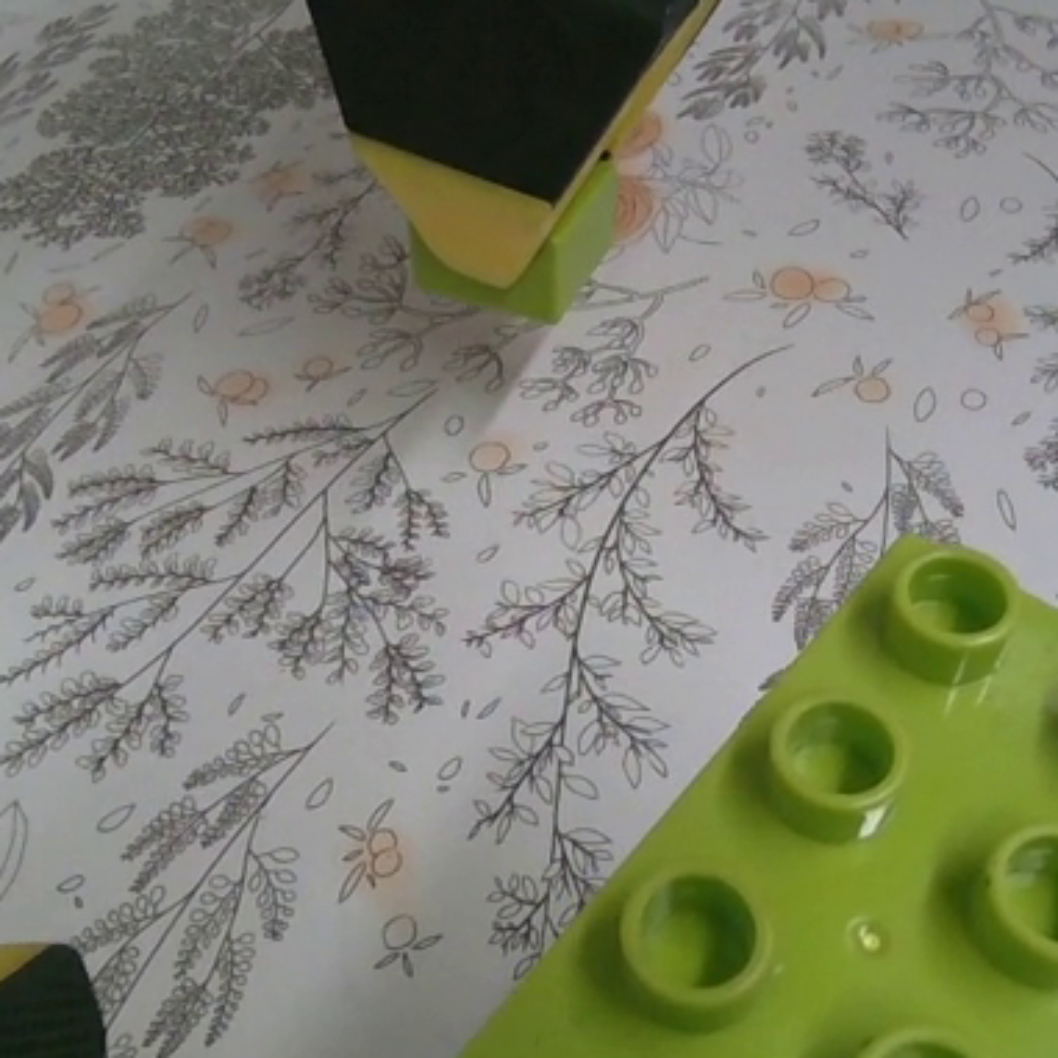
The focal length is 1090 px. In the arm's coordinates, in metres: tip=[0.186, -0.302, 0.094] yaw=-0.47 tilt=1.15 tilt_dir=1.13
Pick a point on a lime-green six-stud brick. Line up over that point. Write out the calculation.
Lime-green six-stud brick: pixel (853, 970)
Going straight down, the gripper lands at: (605, 992)
Error right in the picture: about 0.018 m
Error up in the picture: about -0.009 m (measured in the arm's xy plane; from this camera angle, the point appears above the landing spot)
Picture right, in the arm's axes = (cos(yaw), sin(yaw)) = (cos(-0.47), sin(-0.47)) = (0.892, -0.453)
Picture up, in the arm's axes = (-sin(yaw), cos(yaw)) = (0.453, 0.892)
Move = error right * picture right + error up * picture up = 0.018 * (0.892, -0.453) + (-0.009) * (0.453, 0.892) = (0.012, -0.016) m
Target = tip + move = (0.186, -0.302) + (0.012, -0.016) = (0.198, -0.318) m
Distance to move = sqrt(0.012^2 + (-0.016)^2) = 0.02000 m
Already lined up (within 0.02 m)? 0.02000 >= 0.02, so no
